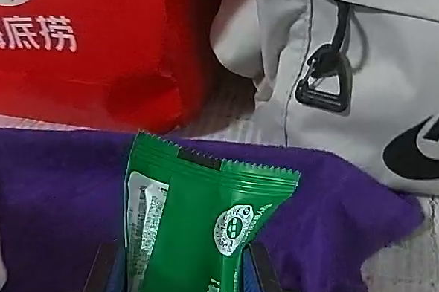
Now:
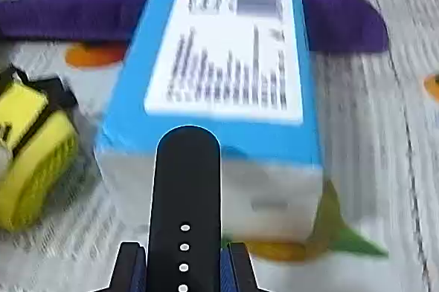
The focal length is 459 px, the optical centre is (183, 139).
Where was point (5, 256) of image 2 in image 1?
out of view
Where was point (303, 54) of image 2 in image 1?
out of view
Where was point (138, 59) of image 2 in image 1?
out of view
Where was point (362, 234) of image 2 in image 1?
out of view
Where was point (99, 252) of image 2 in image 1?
out of view
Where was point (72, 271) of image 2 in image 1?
out of view
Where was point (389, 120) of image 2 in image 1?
out of view
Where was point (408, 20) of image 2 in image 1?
out of view
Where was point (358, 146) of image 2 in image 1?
out of view
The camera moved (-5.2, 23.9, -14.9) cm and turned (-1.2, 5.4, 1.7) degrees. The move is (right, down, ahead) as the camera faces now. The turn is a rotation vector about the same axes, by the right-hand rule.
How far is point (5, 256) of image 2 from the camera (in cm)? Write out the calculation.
Match in image 1: out of view, so can't triangulate
Estimated depth ≈ 20.1 cm
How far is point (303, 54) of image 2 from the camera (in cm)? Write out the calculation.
Match in image 1: out of view, so can't triangulate
Estimated depth ≈ 20.6 cm
